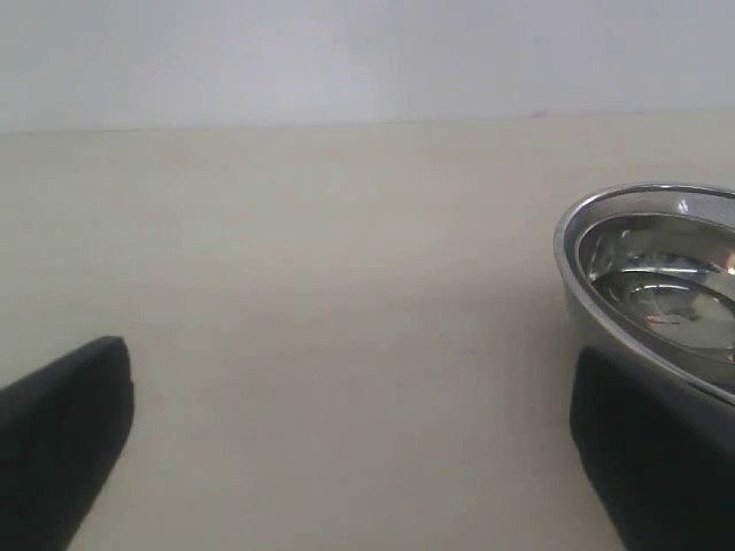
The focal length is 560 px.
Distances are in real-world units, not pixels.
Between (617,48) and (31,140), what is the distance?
0.675 meters

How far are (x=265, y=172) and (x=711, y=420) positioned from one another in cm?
51.7

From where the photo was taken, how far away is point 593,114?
722 millimetres

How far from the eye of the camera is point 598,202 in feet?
1.275

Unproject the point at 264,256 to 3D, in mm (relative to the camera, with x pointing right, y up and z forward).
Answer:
(-80, -5, 448)

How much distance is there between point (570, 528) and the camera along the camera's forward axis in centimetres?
26.9

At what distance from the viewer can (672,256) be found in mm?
384

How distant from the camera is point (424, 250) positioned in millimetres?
458

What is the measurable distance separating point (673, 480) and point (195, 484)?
0.835ft

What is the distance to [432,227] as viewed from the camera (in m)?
0.488

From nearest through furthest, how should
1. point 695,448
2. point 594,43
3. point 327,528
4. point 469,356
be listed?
1. point 695,448
2. point 327,528
3. point 469,356
4. point 594,43

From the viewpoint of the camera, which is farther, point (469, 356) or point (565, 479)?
point (469, 356)

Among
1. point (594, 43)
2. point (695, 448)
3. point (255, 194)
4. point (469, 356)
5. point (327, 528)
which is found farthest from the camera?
point (594, 43)

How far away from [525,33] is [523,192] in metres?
0.221

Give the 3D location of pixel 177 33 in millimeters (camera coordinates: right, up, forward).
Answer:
(-197, 227, 599)

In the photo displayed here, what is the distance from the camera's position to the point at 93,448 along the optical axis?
94 mm

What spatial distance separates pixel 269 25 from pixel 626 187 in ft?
1.322

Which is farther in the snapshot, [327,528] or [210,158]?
[210,158]

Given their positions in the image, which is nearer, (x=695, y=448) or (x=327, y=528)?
(x=695, y=448)

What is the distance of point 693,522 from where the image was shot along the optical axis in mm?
76

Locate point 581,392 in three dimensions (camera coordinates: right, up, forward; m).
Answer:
(0.041, -0.027, 0.108)

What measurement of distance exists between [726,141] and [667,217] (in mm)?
357

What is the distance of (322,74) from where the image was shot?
647mm
